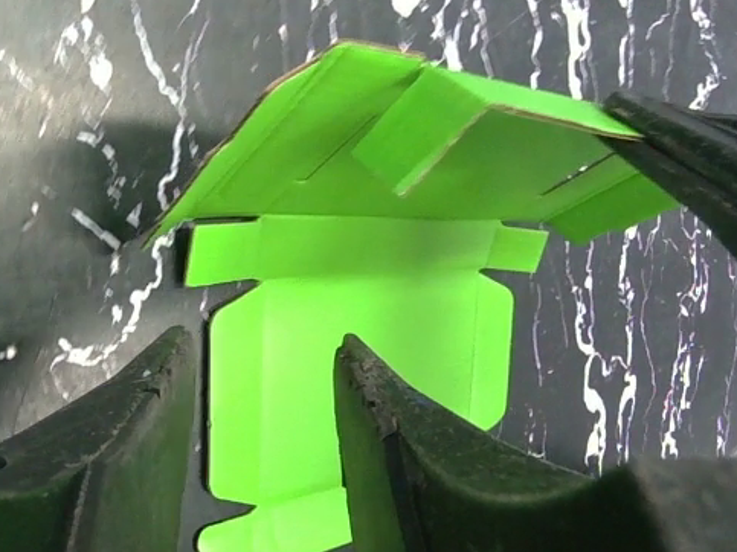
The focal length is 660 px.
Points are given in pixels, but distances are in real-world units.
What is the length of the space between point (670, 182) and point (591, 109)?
29 mm

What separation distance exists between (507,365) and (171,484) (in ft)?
0.759

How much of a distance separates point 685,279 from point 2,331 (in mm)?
446

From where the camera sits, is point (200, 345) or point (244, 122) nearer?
point (244, 122)

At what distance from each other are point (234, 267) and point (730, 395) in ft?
1.619

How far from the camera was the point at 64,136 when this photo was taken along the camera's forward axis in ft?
0.559

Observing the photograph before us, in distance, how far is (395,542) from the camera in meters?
0.083

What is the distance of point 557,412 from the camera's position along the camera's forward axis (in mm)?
375

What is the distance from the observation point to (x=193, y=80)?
0.648 ft

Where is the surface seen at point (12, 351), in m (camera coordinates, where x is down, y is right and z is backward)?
(0.020, -0.095, -0.165)

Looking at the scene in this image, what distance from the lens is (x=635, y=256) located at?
425mm

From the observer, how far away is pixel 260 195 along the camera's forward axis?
0.190 m

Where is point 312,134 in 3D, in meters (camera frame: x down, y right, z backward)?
(-0.035, -0.014, -0.165)

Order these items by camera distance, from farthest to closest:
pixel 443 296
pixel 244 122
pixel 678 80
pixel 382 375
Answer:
pixel 678 80
pixel 443 296
pixel 244 122
pixel 382 375

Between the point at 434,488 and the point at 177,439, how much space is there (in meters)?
0.075

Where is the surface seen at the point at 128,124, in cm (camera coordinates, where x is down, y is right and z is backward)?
(-4.4, -7.0, -18.4)

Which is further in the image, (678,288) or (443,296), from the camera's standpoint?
(678,288)

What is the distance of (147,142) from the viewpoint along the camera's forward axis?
0.618ft

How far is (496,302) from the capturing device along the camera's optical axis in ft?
1.034

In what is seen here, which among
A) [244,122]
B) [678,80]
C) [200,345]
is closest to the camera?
[244,122]

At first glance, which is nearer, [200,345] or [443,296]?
[200,345]

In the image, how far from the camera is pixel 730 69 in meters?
0.506

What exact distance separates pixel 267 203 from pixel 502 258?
0.139m
